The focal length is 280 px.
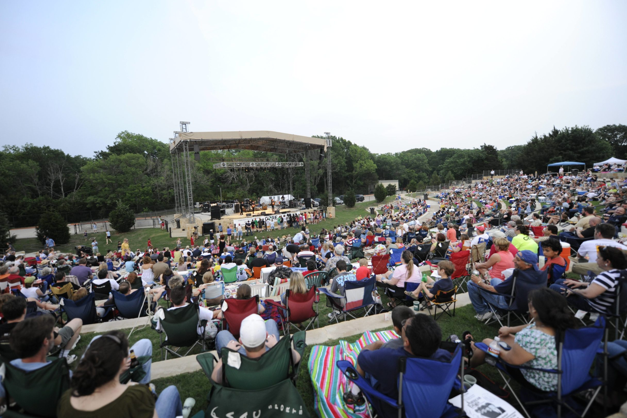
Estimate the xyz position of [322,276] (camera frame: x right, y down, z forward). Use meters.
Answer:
(0.18, 1.37, 5.61)

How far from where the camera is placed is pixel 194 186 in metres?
34.2

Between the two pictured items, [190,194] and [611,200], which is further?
[190,194]

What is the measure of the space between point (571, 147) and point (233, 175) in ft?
148

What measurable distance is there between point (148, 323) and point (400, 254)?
5478 mm

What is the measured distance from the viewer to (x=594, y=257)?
4209 millimetres

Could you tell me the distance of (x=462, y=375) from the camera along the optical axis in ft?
6.47

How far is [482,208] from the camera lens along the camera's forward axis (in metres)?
19.0

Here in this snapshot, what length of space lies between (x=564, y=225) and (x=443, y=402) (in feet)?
29.8

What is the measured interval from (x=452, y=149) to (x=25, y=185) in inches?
3208

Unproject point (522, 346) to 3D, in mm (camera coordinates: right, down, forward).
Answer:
(1641, 1079, 2170)

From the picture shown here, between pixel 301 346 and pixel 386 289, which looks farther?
pixel 386 289

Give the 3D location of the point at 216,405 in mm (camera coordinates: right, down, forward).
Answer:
(-723, 1469, 2062)

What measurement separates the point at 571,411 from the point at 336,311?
3000 millimetres

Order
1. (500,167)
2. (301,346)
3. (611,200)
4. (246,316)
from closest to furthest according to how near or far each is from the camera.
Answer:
(301,346) < (246,316) < (611,200) < (500,167)

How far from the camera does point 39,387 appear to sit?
188 centimetres

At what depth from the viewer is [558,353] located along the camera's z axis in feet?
6.49

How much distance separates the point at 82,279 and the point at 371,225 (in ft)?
43.4

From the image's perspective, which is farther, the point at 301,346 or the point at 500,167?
the point at 500,167

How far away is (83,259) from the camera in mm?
7925

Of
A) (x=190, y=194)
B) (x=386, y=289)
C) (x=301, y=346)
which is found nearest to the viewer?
(x=301, y=346)

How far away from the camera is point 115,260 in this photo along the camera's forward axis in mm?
12392

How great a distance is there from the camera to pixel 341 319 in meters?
4.66
